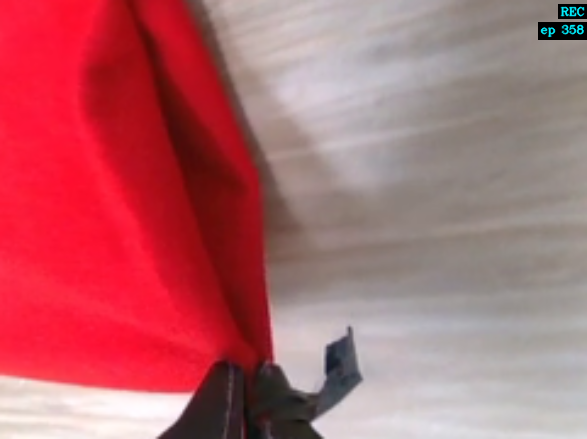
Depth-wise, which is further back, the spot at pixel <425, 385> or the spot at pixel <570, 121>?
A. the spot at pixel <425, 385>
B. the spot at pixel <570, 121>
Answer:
A.
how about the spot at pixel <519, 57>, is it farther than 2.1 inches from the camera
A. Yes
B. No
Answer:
A.
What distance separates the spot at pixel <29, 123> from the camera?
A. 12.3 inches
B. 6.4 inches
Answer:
B.
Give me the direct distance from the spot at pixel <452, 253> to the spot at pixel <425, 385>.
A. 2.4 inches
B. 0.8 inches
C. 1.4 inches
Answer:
C.
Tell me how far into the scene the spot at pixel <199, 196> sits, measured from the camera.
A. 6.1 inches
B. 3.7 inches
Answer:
A.
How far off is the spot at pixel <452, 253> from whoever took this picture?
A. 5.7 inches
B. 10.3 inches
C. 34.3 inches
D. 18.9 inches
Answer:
A.
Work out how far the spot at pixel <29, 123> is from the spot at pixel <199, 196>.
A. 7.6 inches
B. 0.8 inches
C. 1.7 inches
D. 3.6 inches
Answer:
C.
